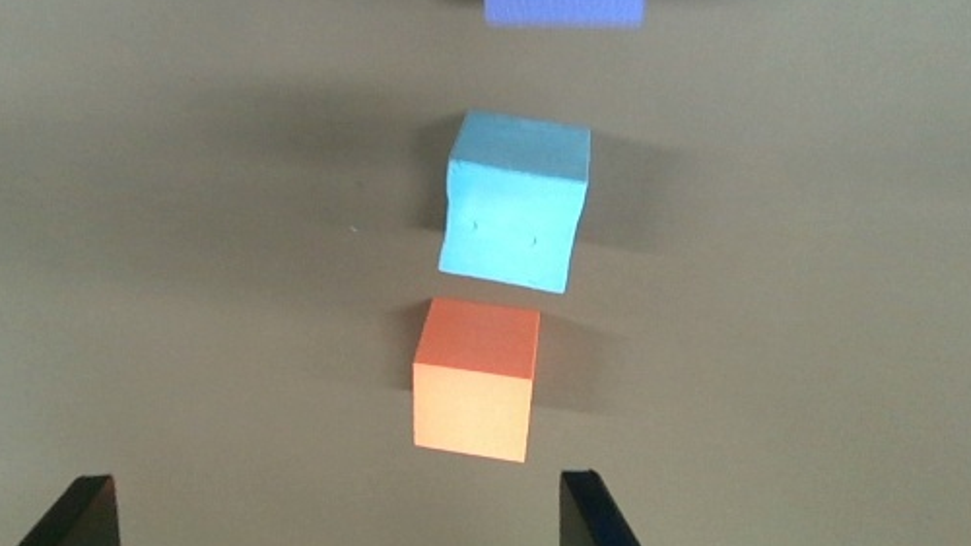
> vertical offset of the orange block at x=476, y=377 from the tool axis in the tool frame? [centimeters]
Move 5.3 cm down.
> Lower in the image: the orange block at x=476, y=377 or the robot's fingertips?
In the image, the robot's fingertips appear lower than the orange block at x=476, y=377.
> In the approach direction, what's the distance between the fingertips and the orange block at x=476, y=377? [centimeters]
22.1 cm ahead.
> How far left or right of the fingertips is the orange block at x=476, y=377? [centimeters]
5.8 cm to the right or so.
